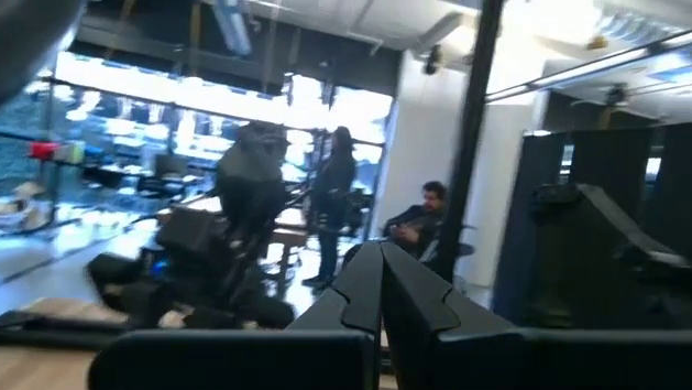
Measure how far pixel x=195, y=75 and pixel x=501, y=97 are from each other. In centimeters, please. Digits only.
346.3
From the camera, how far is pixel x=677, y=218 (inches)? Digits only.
65.3
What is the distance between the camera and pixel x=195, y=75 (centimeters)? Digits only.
419.8
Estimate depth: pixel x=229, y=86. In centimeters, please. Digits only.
423.2
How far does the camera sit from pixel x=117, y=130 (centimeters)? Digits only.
411.9
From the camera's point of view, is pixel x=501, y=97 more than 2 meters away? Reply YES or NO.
YES
